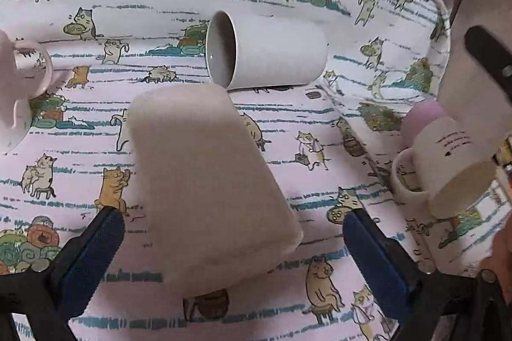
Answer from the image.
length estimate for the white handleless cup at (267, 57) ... 134 millimeters
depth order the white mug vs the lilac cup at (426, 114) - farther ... the lilac cup
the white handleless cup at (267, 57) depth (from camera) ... 233 millimeters
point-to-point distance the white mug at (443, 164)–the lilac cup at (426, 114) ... 71 millimeters
